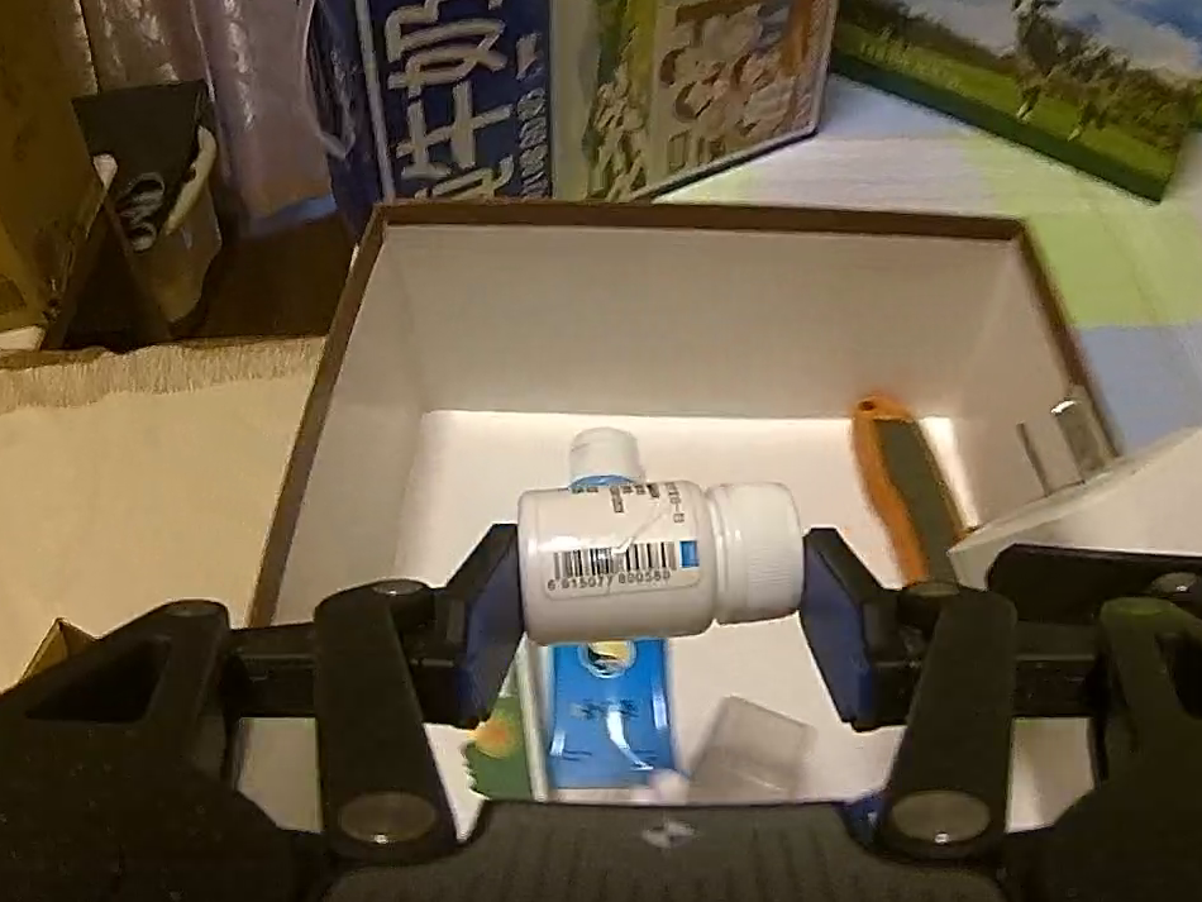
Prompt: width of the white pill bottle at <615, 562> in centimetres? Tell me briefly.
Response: Something like 2.5 cm.

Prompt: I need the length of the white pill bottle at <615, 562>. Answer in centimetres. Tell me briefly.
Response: Roughly 4.4 cm.

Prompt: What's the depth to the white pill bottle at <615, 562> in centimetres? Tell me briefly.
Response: 14.2 cm or so.

